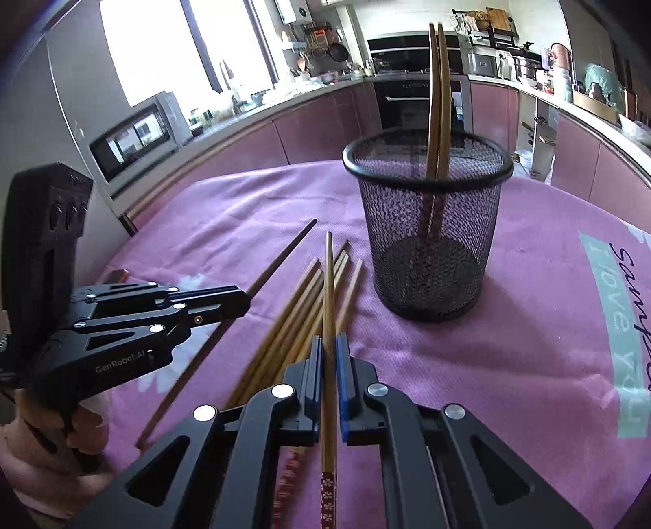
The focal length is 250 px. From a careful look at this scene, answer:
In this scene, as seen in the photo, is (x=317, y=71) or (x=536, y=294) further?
(x=317, y=71)

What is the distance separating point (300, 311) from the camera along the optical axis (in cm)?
17.5

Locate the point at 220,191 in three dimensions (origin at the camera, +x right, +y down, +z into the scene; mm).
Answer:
(-187, -159, 391)

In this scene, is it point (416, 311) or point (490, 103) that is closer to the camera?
point (416, 311)

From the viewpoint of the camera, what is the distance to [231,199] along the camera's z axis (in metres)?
0.353

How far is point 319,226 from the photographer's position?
0.244 metres

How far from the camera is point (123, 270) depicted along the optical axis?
30.0 centimetres

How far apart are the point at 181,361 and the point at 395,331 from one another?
6.54 inches

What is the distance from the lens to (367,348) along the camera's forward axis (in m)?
0.147

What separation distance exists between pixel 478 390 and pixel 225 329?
0.591 feet

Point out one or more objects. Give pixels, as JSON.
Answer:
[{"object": "black wire-mesh cup", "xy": [427, 228]}, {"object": "red patterned handle", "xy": [328, 498]}]

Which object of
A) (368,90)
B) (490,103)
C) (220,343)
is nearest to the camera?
(220,343)

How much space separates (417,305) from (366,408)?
0.085m

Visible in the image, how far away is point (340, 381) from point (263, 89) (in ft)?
7.764

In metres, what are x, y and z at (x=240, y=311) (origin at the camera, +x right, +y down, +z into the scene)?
(-0.055, 0.019, 0.153)

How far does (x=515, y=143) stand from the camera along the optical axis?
1349mm

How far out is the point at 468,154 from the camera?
116mm

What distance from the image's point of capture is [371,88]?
165.2cm
